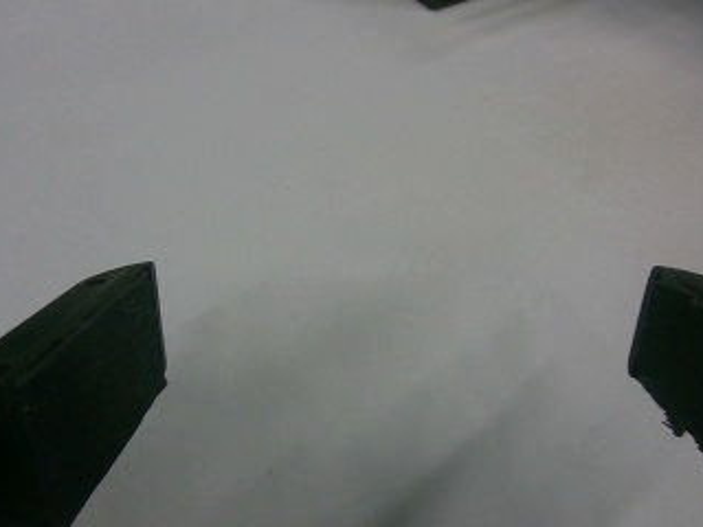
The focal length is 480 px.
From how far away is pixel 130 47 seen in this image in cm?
23.9

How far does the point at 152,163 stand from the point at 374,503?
0.15 metres

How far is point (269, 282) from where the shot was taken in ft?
0.54

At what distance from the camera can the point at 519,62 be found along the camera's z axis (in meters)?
0.26

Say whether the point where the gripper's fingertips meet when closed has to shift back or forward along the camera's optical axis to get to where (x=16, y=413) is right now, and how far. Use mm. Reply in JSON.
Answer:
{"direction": "back", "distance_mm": 59}

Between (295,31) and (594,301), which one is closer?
(594,301)

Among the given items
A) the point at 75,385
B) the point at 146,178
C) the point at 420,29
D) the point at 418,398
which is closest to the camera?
the point at 75,385

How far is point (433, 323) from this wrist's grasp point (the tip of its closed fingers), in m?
0.05

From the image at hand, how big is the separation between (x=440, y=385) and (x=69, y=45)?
0.24m

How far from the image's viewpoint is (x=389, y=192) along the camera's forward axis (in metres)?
0.19

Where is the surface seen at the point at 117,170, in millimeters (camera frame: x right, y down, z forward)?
(-93, -37, 189)

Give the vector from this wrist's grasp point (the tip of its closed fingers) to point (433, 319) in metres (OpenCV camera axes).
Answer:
(0.018, 0.011, 0.047)

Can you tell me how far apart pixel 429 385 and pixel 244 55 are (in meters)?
0.19

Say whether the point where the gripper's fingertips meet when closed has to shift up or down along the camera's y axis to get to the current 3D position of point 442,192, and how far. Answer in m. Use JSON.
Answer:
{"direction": "up", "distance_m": 0.037}

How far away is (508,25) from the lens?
28.7cm

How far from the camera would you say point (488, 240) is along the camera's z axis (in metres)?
0.18

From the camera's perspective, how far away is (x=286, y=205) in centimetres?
18.6

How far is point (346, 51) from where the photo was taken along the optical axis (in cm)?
25.4

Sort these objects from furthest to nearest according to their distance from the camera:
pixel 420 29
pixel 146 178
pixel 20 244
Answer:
pixel 420 29, pixel 146 178, pixel 20 244

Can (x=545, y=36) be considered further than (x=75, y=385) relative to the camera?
Yes

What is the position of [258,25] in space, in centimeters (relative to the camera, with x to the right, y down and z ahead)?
(-5.1, -13.1, 26.1)

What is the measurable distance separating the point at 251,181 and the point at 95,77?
0.333 ft

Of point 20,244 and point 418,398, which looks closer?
point 418,398

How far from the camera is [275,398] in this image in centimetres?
14.0

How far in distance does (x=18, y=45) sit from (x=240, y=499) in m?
0.24

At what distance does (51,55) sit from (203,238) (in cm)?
14.1

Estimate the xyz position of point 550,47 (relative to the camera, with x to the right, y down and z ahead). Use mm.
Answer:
(116, -126, 277)
